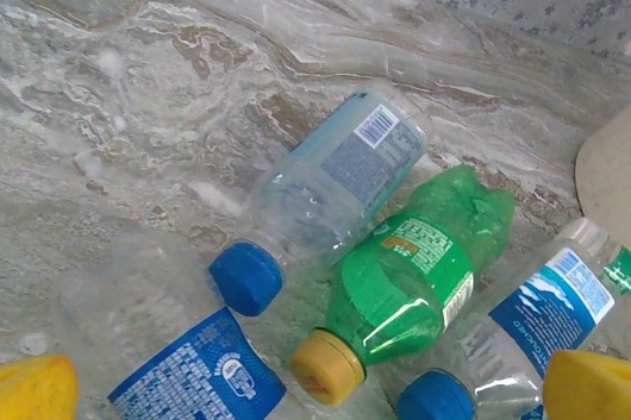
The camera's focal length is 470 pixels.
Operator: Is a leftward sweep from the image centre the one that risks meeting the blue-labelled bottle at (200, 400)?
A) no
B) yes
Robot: B)
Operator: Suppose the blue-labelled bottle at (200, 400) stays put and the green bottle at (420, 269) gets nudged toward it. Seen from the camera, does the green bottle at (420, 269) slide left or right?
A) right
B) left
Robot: B)
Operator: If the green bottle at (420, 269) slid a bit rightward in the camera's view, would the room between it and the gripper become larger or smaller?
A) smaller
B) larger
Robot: B)
